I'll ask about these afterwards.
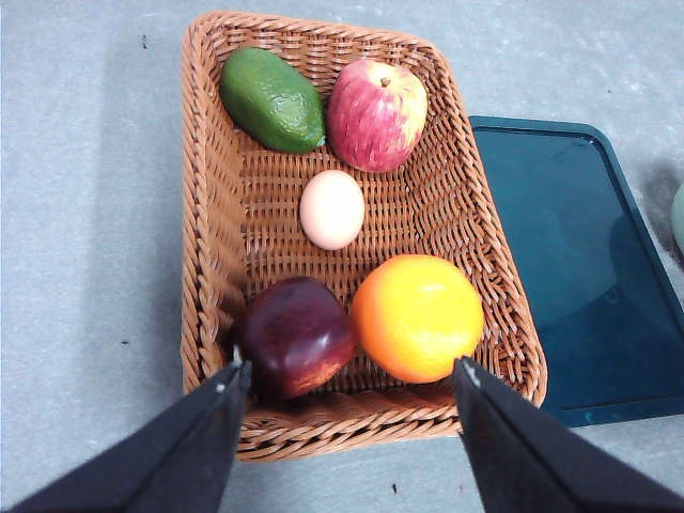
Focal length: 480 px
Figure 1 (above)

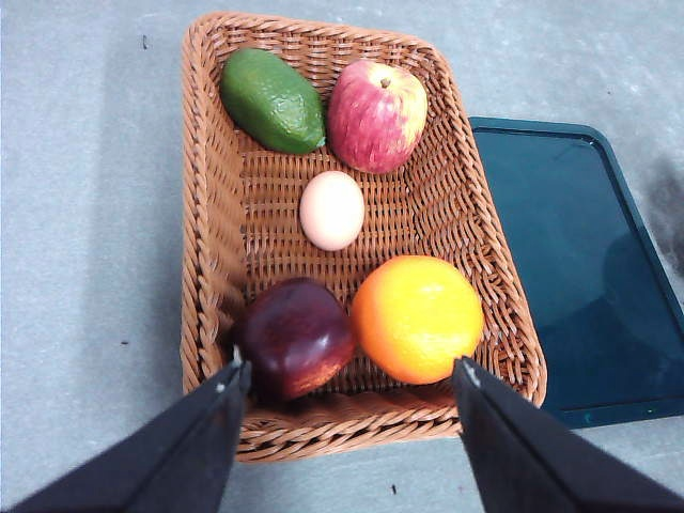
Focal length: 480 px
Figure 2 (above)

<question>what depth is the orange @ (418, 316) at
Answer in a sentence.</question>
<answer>The photo places the orange @ (418, 316) at a depth of 265 millimeters.</answer>
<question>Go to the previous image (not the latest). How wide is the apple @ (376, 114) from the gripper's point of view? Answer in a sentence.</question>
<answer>For the apple @ (376, 114), the width is 69 millimeters.</answer>
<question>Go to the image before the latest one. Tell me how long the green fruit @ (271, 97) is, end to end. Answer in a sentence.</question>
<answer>Based on the photo, the length of the green fruit @ (271, 97) is estimated at 84 millimeters.</answer>
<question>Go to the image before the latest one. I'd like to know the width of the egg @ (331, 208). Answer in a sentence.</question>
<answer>The physical width of the egg @ (331, 208) comes out to 43 millimeters.</answer>
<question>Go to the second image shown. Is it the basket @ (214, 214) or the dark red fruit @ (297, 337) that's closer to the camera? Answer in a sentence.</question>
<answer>When the basket @ (214, 214) and the dark red fruit @ (297, 337) are compared by distance to the camera, the closer is the dark red fruit.</answer>
